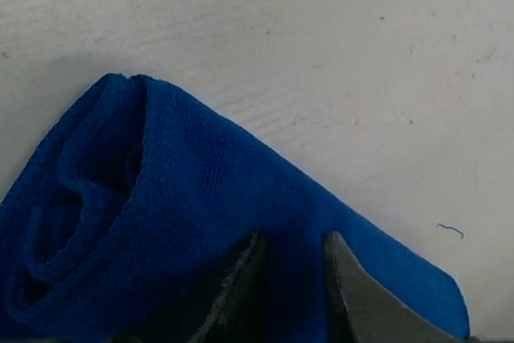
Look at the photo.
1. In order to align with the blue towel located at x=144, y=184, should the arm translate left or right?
Relative to the end effector, the blue towel falls on the left.
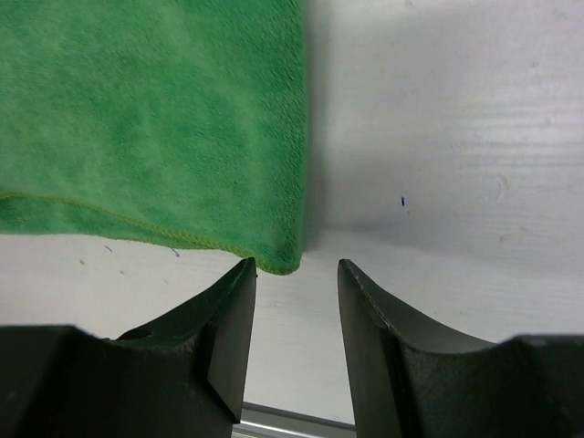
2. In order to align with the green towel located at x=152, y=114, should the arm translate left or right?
Relative to the end effector, the green towel falls on the left.
